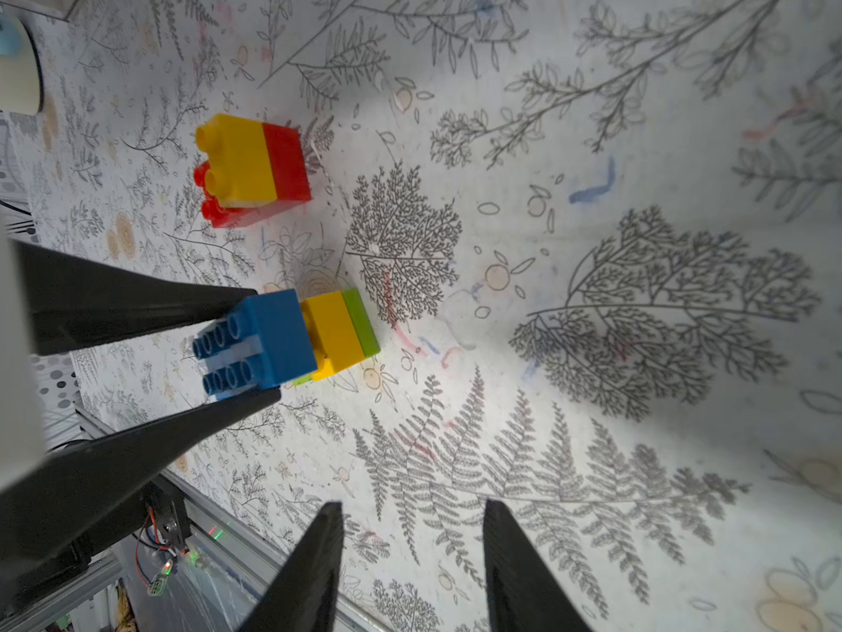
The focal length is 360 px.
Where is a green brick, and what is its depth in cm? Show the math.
Position in the image: (354, 306)
Opposite edges: (348, 289), (373, 355)
Apparent size = √((373 - 348)² + (355 - 289)²) = 71 px
Actual size ≈ 3.1 cm
Distance = focal length × actual size / apparent size = 360 × 3.1 / 71 = 15.7 cm
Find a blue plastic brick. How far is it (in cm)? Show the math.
Position in the image: (254, 350)
Opposite edges: (239, 304), (264, 388)
Apparent size = √((264 - 239)² + (388 - 304)²) = 88 px
Actual size ≈ 3.0 cm
Distance = focal length × actual size / apparent size = 360 × 3.0 / 88 = 12.3 cm
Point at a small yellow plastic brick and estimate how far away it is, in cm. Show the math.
Position in the image: (230, 138)
Opposite edges: (209, 166), (267, 154)
Apparent size = √((267 - 209)² + (166 - 154)²) = 59 px
Actual size ≈ 2.4 cm
Distance = focal length × actual size / apparent size = 360 × 2.4 / 59 = 14.6 cm
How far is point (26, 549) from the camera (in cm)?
8.1
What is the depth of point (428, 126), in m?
0.133
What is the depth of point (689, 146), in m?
0.092
